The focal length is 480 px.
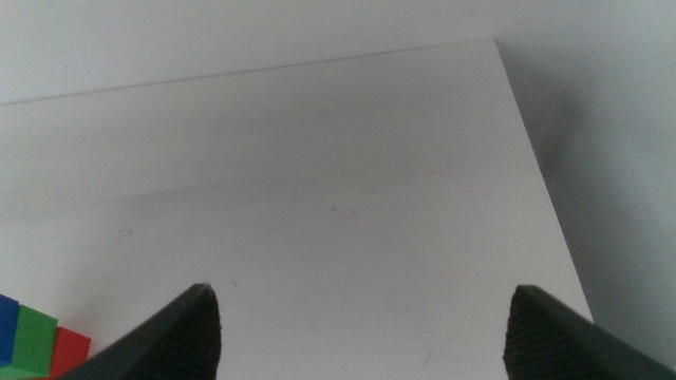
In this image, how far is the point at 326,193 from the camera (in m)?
0.534

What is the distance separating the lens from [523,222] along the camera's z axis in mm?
491

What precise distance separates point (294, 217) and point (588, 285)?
0.482 m

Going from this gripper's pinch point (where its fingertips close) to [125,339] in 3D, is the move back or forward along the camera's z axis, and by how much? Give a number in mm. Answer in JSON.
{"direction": "back", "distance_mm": 30}

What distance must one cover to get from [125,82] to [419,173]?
1.370 feet

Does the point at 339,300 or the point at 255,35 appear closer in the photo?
the point at 339,300

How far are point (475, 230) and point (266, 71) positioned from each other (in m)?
0.344

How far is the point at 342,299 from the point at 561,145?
0.495 metres

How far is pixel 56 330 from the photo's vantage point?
0.423 m

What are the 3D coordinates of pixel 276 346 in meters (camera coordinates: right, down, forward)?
(-0.052, 0.147, 0.455)

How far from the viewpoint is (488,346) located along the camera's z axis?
0.433 meters

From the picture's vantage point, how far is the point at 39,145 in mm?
619

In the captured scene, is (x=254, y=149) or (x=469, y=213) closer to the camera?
(x=469, y=213)

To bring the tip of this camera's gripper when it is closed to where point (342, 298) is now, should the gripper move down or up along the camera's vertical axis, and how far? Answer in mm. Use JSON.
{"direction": "down", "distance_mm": 72}

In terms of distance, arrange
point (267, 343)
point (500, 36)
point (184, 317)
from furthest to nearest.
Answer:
point (500, 36) > point (267, 343) > point (184, 317)

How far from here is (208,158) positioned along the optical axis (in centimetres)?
57.7

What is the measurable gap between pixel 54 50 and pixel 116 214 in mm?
229

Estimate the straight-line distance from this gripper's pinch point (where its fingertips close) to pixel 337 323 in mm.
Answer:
354

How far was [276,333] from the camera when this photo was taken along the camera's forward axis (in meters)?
0.462

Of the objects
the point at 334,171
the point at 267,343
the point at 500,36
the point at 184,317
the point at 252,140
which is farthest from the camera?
the point at 500,36

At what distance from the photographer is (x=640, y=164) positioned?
55.7cm

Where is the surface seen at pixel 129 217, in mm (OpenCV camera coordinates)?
(-230, 29, 547)

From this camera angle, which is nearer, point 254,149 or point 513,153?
point 513,153

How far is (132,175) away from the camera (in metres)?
0.576

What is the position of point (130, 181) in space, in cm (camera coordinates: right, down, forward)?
(-24.0, -1.4, 57.3)

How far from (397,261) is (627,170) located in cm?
32.5

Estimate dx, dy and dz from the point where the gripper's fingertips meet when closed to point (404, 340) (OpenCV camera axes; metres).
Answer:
(0.060, 0.105, 0.325)
